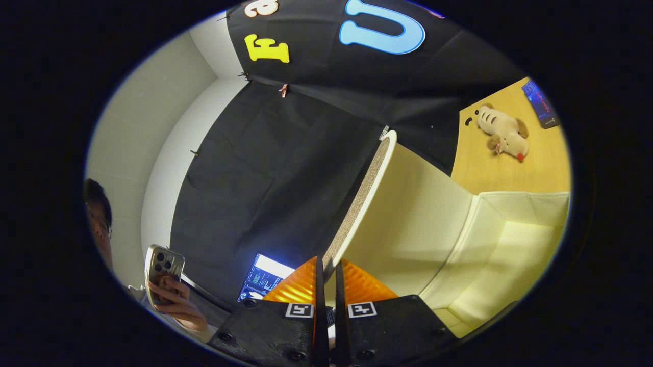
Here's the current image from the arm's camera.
How far off is the point at (248, 96) from whoever took this picture? Answer in mm. No need to be exact. 1014
From the camera's point of view, is the lit screen located at (262, 278) or the point at (244, 123) farther away? point at (244, 123)
Give me the depth of the point at (337, 224). Answer in mm. No need to be exact. 890
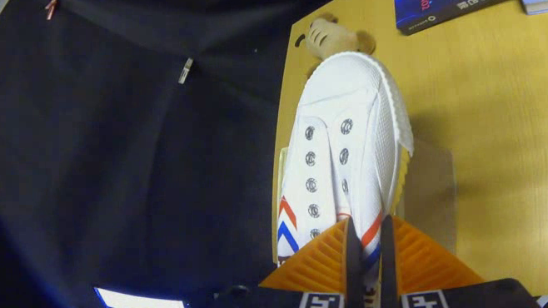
How far off is the point at (445, 72) from whoever took this picture? Answer in mm. No need to be exact. 354
From the camera's point of view, is the point at (263, 70) or the point at (339, 39) farther away? point at (263, 70)
Give me the depth of the point at (236, 126). Answer in mm. No need to be exact. 1051
